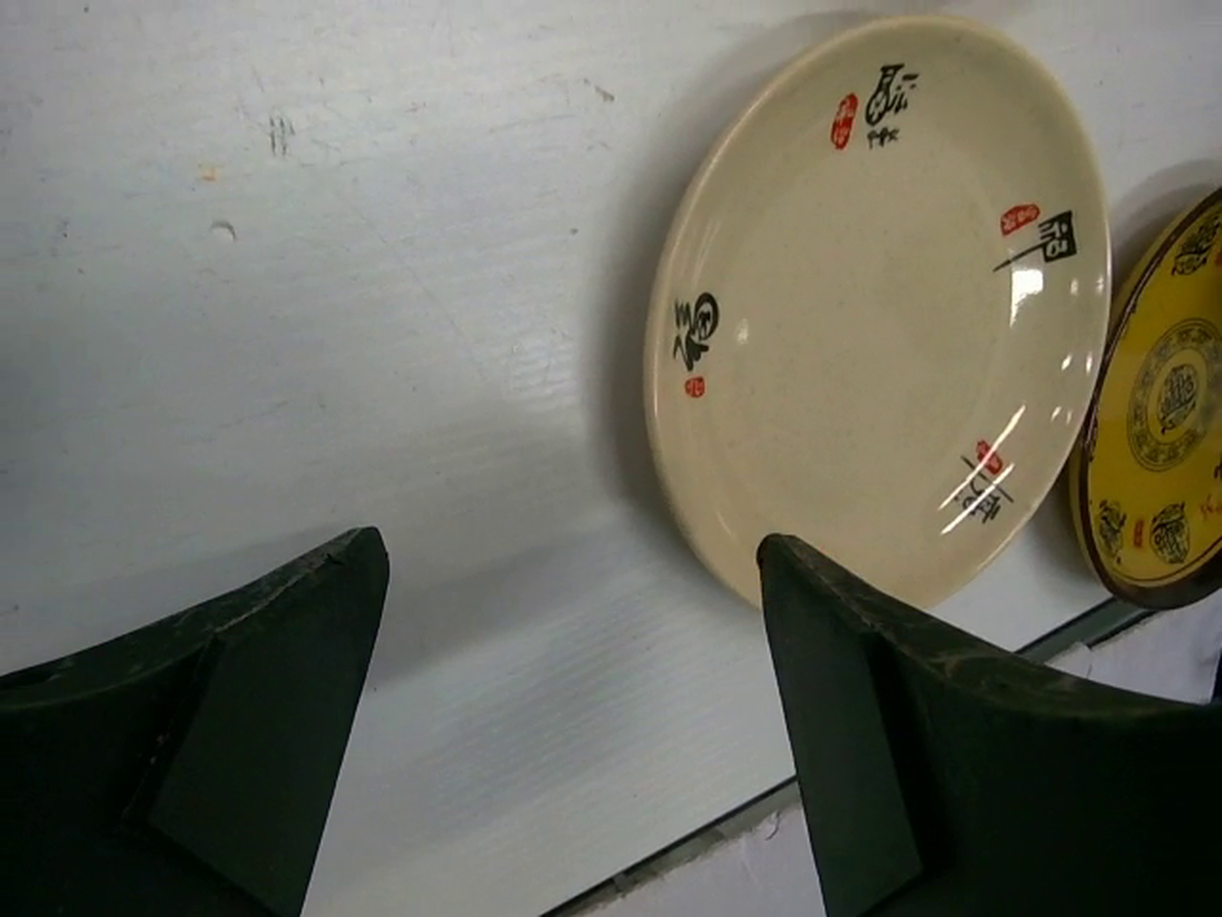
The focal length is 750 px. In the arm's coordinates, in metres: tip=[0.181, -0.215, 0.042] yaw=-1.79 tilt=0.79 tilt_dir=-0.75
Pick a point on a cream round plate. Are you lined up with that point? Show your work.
Cream round plate: at (884, 285)
Where the gripper would land, going straight down: (522, 516)
Gap right in the image ≈ 0.101 m
Gap up in the image ≈ 0.051 m
Image right, in the arm's axes = (cos(yaw), sin(yaw)) = (cos(-1.79), sin(-1.79)) = (-0.217, -0.976)
Image up, in the arm's axes = (-sin(yaw), cos(yaw)) = (0.976, -0.217)
Move = gap right × image right + gap up × image up = 0.101 × (-0.217, -0.976) + 0.051 × (0.976, -0.217) = (0.028, -0.110) m
Target = tip + move = (0.181, -0.215) + (0.028, -0.110) = (0.209, -0.325) m
Length of the move = √(0.028² + (-0.110)²) = 0.114 m
Lined up (within 0.02 m)? 0.114 ≥ 0.02, so no
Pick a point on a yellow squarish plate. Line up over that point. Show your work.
Yellow squarish plate: at (1148, 457)
Where the gripper would land, going straight down: (522, 516)
Gap right in the image ≈ 0.236 m
Gap up in the image ≈ -0.009 m, ignoring height (the point only appears above the landing spot because of the viewpoint)
Image right, in the arm's axes = (cos(yaw), sin(yaw)) = (cos(-1.79), sin(-1.79)) = (-0.217, -0.976)
Image up, in the arm's axes = (-sin(yaw), cos(yaw)) = (0.976, -0.217)
Move = gap right × image right + gap up × image up = 0.236 × (-0.217, -0.976) + (-0.009) × (0.976, -0.217) = (-0.060, -0.228) m
Target = tip + move = (0.181, -0.215) + (-0.060, -0.228) = (0.121, -0.443) m
Length of the move = √((-0.060)² + (-0.228)²) = 0.236 m
Already lined up (within 0.02 m)? 0.236 ≥ 0.02, so no
